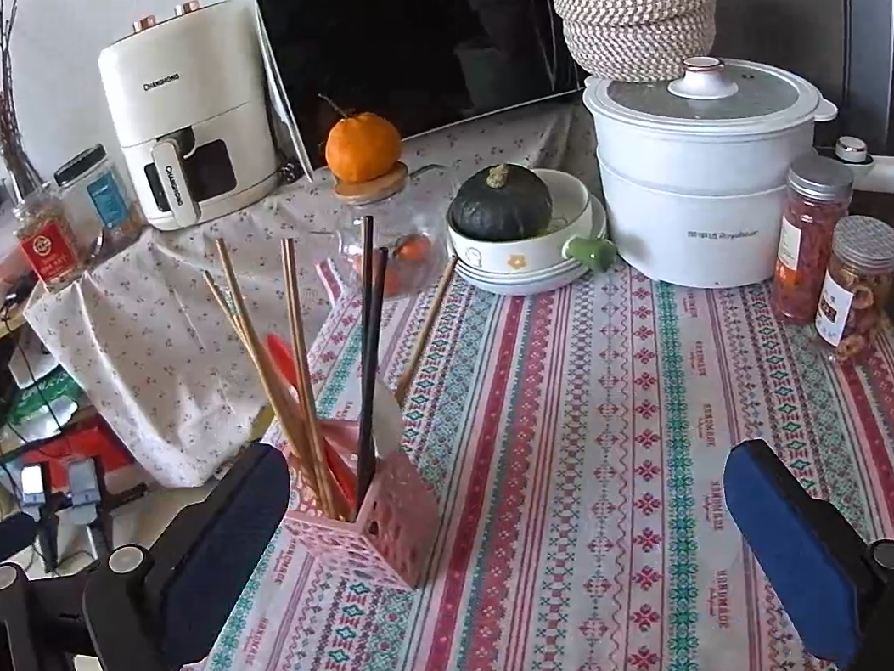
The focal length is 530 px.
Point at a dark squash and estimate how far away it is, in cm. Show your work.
Position in the image: (503, 203)
Endpoints: (452, 202), (551, 202)
Span in the image = 551 - 452 = 99 px
Actual span ≈ 9.8 cm
Depth = focal length × actual span / span in the image = 530 × 9.8 / 99 = 52.5 cm
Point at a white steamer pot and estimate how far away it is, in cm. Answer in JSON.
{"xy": [697, 153], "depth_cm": 38.6}
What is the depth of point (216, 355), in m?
0.707
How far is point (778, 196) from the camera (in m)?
0.404
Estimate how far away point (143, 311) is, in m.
0.630
